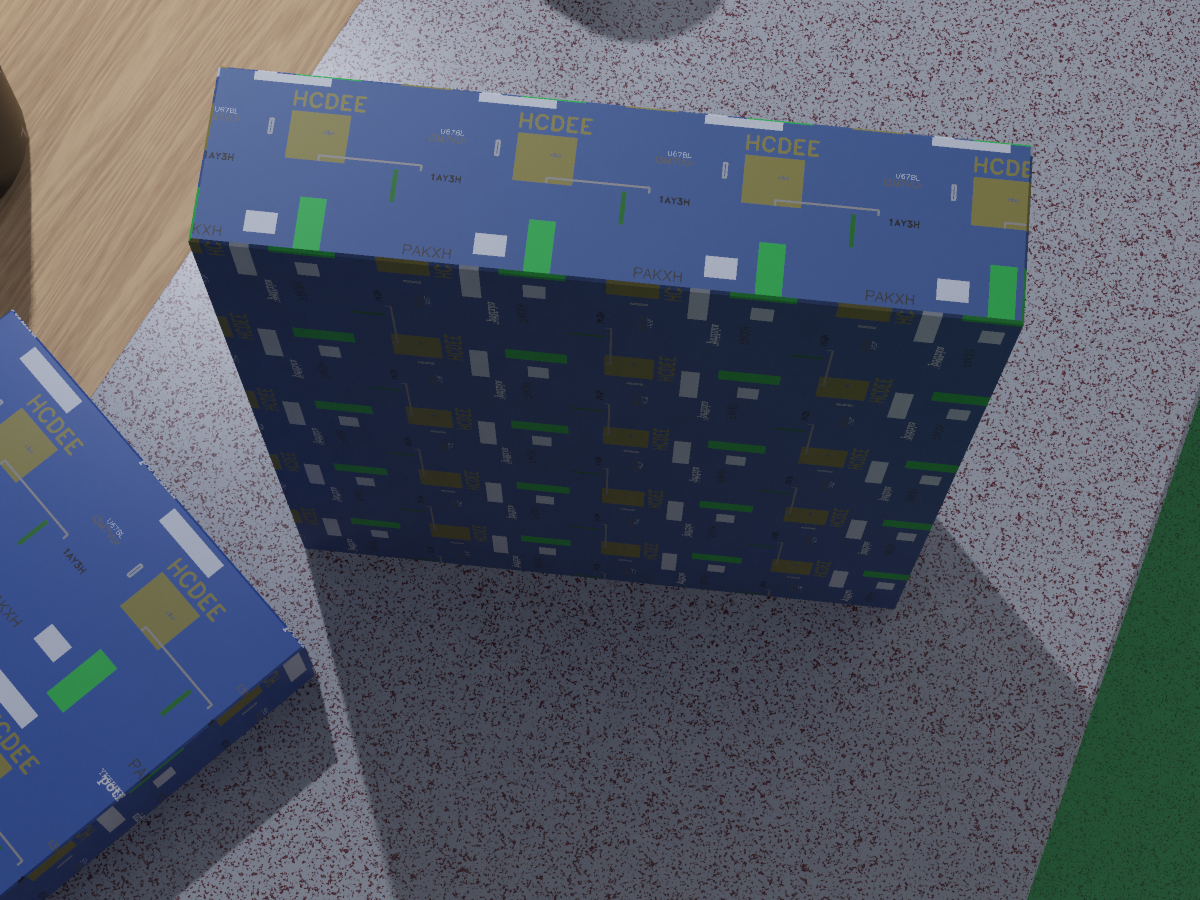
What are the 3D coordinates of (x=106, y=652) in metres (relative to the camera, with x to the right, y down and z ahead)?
(-0.173, 0.071, 0.862)

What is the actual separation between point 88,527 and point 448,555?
0.130 meters

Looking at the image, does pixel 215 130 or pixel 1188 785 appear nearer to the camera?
pixel 215 130

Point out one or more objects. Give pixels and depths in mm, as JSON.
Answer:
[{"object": "box", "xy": [608, 328], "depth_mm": 675}]

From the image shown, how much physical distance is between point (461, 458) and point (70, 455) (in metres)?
0.171

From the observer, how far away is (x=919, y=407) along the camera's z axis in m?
0.708

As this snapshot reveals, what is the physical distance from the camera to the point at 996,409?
93.8 cm

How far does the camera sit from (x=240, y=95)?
0.661m

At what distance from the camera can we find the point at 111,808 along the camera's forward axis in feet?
2.779

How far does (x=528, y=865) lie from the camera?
2.890ft

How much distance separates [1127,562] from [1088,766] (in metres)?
0.656

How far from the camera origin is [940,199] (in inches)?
25.70

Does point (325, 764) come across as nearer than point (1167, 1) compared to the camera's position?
Yes

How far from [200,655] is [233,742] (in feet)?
0.153

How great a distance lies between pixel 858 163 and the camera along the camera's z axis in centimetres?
65.6

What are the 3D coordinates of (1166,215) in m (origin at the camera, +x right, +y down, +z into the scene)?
(0.222, -0.092, 0.964)

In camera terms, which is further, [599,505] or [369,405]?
[599,505]

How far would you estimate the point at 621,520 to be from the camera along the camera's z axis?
842mm
